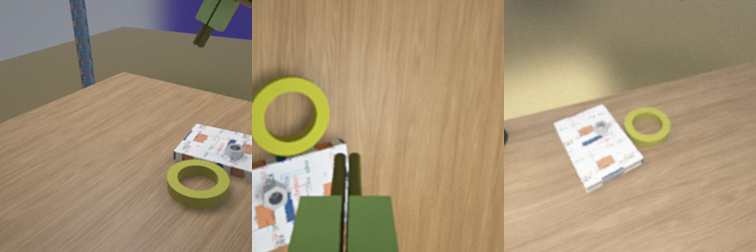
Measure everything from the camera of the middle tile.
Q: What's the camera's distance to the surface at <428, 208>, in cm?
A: approximately 61.8 cm
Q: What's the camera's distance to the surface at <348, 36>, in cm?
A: approximately 41.5 cm
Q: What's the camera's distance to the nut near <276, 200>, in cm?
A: approximately 41.9 cm
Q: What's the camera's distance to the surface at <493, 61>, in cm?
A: approximately 58.0 cm
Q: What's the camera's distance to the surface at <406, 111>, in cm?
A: approximately 51.5 cm
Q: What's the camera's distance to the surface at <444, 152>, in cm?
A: approximately 59.3 cm
